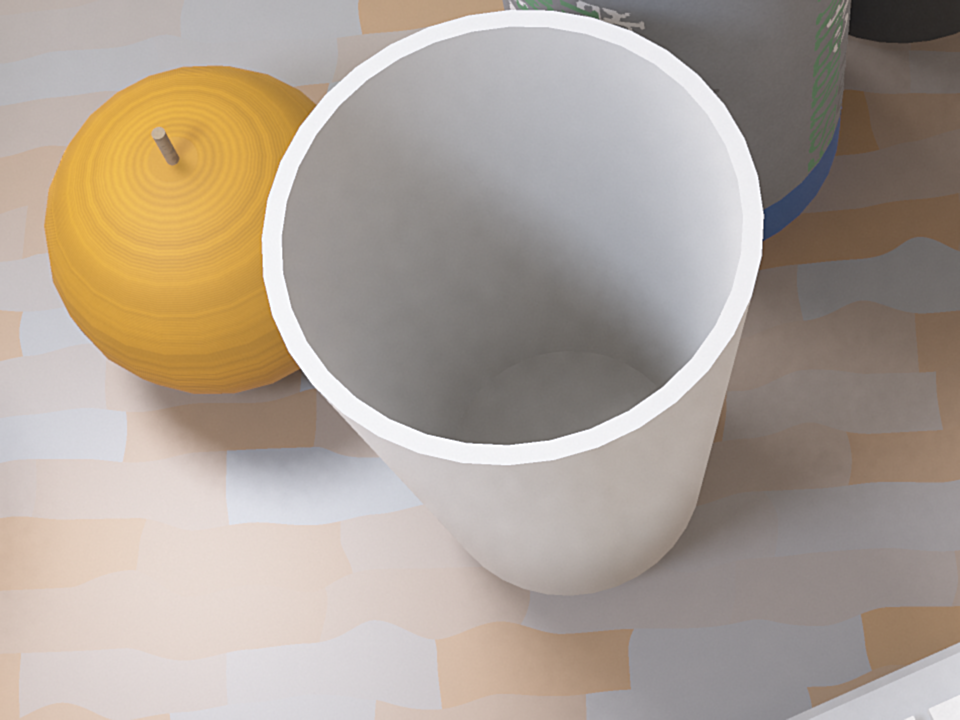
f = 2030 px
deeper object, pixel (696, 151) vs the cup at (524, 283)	cup at (524, 283)
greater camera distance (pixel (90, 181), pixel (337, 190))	pixel (90, 181)
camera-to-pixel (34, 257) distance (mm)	441
